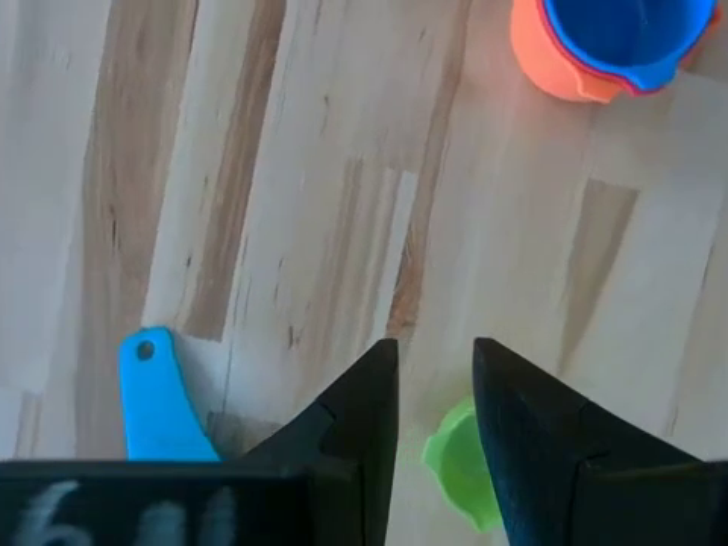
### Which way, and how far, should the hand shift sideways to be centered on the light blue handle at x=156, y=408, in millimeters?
Should be 134 millimeters to the left.

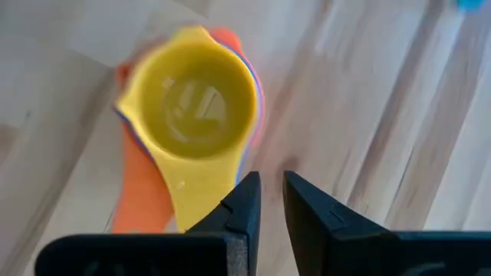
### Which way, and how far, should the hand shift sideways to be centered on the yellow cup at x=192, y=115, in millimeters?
Should be 55 millimeters to the left.

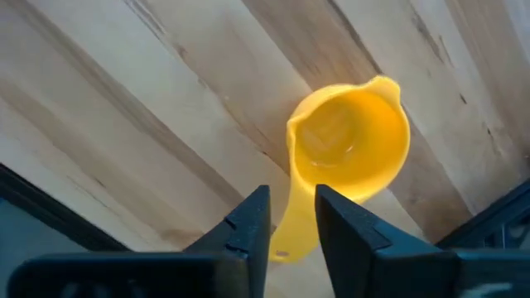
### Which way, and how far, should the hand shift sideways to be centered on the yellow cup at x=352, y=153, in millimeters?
Should be 49 millimeters to the right.

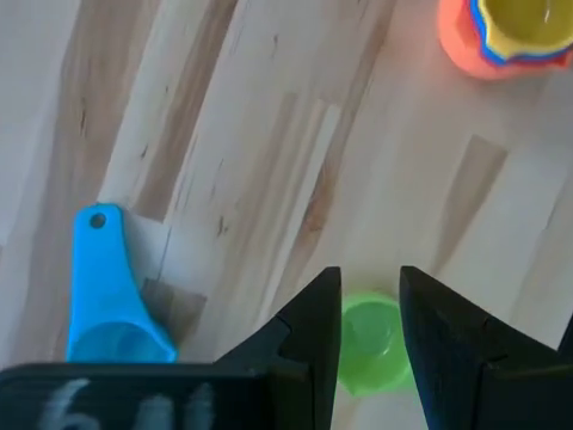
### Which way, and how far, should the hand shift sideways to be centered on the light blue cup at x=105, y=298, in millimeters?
Should be 155 millimeters to the left.

